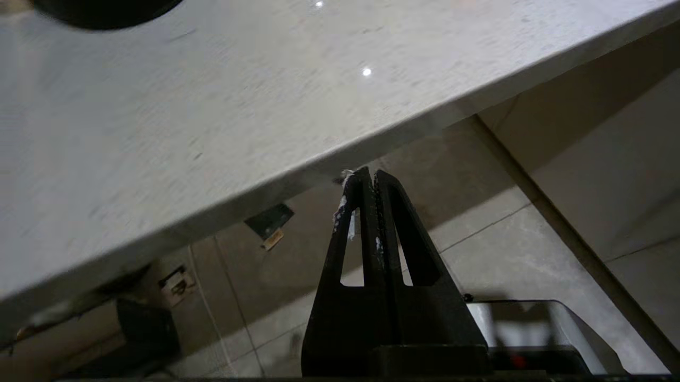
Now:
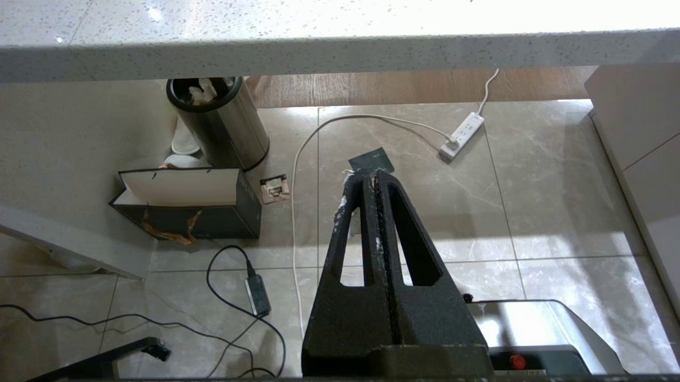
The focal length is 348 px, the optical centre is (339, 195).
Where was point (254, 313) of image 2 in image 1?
out of view
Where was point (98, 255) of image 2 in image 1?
out of view
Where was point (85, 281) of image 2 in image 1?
out of view
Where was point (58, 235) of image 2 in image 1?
out of view
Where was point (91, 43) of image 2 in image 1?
out of view
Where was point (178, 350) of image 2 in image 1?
out of view
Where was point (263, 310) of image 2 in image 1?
out of view
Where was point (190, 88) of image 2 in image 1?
hidden
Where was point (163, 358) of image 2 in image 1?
out of view
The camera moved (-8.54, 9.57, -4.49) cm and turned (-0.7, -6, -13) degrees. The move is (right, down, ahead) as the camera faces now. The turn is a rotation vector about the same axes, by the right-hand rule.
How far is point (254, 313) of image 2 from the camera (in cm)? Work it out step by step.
In image 1: out of view, so can't triangulate
Depth ≈ 98.1 cm
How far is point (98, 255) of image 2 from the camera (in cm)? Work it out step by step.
In image 1: out of view, so can't triangulate
Depth ≈ 85.4 cm
